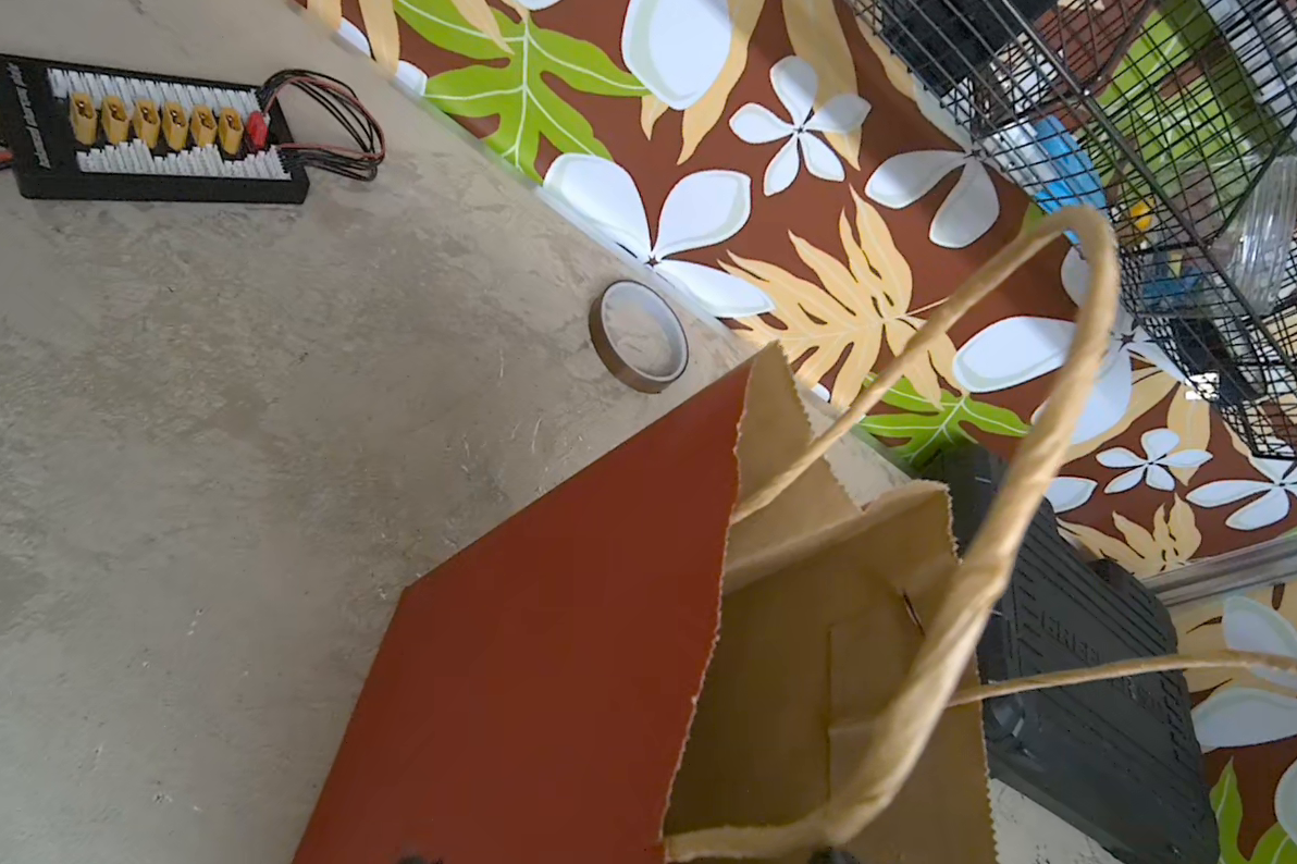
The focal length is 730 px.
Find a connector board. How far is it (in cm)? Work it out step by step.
Position in the image: (110, 133)
Endpoints: (142, 199), (146, 72)
Span in pixels = √((146 - 142)² + (199 - 72)²) = 127 px
Real span ≈ 7.0 cm
Distance from the camera = focal length · real span / span in pixels = 730 · 7.0 / 127 = 40.2 cm
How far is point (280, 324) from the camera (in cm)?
41.3
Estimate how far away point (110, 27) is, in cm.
41.9
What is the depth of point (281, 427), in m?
0.39
